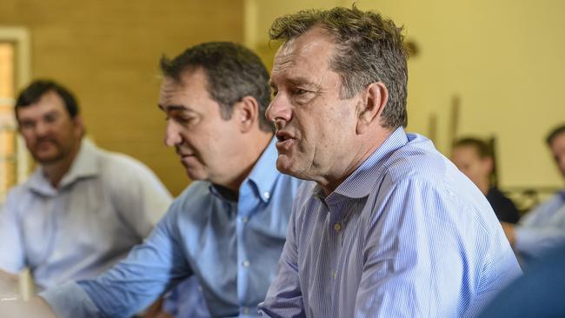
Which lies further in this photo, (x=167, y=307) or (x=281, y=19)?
(x=167, y=307)

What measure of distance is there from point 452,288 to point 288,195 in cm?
183

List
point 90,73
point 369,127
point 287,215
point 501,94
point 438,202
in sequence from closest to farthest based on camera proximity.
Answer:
point 438,202
point 369,127
point 287,215
point 501,94
point 90,73

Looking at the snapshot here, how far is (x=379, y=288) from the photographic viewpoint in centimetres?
217

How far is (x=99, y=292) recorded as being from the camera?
423 cm

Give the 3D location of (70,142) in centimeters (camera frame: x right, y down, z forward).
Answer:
(-81, -7, 644)

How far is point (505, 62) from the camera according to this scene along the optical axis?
966cm

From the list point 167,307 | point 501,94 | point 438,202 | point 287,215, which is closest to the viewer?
point 438,202

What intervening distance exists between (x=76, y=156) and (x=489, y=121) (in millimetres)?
4208

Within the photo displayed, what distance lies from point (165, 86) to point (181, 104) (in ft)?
0.35

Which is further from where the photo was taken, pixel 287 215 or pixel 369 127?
pixel 287 215

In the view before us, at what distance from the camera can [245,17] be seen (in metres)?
16.0

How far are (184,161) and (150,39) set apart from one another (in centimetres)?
1138

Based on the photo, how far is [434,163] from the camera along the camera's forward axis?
7.75ft

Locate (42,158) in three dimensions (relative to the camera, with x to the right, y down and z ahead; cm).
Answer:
(-91, 0, 632)

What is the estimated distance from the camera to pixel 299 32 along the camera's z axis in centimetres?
272

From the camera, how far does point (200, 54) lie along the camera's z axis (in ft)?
13.9

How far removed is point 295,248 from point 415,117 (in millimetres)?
8271

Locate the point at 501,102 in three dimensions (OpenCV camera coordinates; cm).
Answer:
(128, -33, 978)

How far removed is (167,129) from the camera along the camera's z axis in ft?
13.9

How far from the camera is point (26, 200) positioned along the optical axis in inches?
249

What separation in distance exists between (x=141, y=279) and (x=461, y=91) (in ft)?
20.7

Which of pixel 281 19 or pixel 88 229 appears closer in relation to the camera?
pixel 281 19
